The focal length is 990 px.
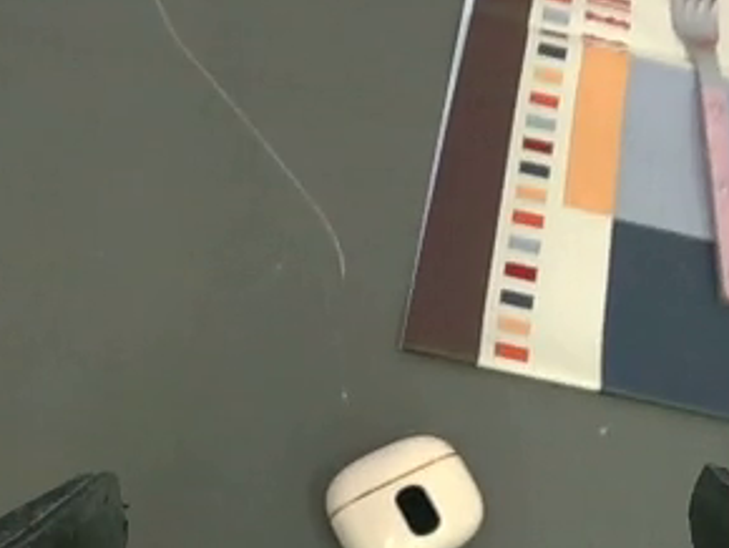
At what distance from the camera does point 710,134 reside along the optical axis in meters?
0.46

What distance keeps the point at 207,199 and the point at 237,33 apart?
0.319 feet

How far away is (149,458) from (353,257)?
12.0 cm

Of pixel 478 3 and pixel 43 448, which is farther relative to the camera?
pixel 478 3

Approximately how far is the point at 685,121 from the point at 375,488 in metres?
0.25

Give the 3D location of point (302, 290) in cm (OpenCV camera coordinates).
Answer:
(-2.5, 0.8, 40.9)

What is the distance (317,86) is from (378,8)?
6.0 centimetres

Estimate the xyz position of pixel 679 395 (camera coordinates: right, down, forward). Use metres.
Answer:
(0.130, 0.051, 0.398)

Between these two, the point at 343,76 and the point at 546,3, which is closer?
the point at 343,76

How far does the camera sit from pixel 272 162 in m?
0.44

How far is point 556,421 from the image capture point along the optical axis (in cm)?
38.8

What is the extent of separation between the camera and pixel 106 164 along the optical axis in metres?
0.43

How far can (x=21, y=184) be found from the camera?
42.4cm

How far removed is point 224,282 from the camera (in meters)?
0.41

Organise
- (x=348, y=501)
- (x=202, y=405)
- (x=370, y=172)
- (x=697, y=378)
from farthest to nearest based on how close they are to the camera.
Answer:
(x=370, y=172), (x=697, y=378), (x=202, y=405), (x=348, y=501)

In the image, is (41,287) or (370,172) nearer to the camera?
(41,287)

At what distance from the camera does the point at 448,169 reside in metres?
0.45

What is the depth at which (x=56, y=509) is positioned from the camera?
0.13 meters

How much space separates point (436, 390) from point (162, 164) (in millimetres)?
156

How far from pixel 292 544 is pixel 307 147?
0.18 m

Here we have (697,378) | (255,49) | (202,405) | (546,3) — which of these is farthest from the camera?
(546,3)

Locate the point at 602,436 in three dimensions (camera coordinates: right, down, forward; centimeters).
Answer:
(9.5, 6.5, 38.6)

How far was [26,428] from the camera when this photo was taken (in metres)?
0.37
